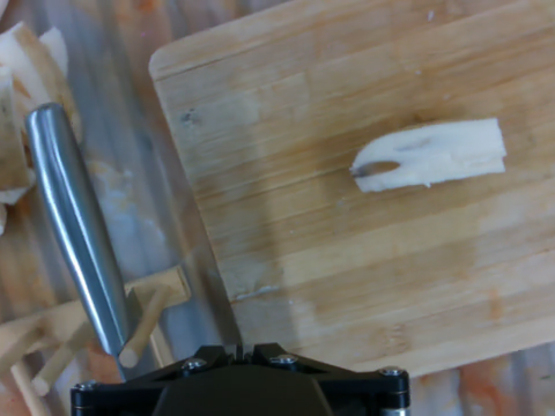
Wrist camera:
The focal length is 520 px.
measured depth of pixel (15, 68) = 26.7 cm
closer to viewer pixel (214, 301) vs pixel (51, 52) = pixel (51, 52)
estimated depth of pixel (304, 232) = 31.2 cm
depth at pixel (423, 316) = 32.2 cm
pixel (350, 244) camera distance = 31.4 cm
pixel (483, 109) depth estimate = 30.2 cm
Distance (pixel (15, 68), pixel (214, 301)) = 17.9 cm
